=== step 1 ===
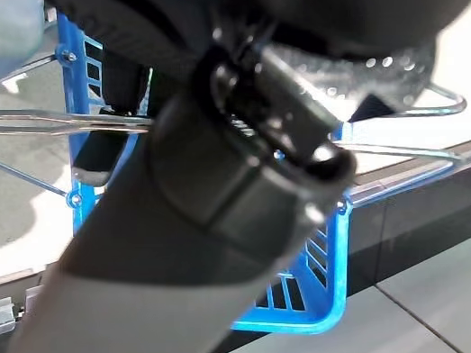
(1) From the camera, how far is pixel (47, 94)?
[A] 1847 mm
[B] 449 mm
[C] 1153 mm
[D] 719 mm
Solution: B
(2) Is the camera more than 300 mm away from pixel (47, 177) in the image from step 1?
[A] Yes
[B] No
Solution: A
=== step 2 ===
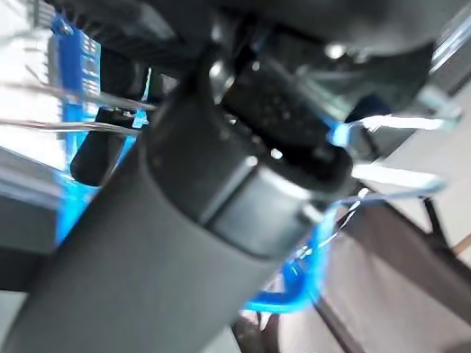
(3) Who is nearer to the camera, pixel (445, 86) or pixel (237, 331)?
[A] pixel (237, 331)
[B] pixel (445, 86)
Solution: B
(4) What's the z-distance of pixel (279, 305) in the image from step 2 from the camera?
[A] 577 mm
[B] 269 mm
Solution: B
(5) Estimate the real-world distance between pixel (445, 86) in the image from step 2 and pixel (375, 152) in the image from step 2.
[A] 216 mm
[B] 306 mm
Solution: B
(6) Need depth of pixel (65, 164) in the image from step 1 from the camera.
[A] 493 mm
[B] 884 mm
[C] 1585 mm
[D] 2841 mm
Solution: A
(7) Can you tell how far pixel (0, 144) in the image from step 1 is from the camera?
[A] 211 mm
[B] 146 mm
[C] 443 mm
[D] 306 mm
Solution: C
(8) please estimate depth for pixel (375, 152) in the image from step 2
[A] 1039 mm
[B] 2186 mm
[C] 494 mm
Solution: A
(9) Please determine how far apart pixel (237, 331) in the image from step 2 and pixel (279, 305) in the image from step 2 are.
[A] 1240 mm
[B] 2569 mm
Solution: A
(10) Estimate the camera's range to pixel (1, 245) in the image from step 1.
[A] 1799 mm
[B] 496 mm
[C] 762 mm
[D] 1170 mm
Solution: B
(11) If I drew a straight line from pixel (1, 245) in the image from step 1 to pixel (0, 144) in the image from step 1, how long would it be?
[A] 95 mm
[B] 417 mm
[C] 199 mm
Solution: C
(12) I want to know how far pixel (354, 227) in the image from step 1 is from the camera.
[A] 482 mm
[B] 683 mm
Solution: B
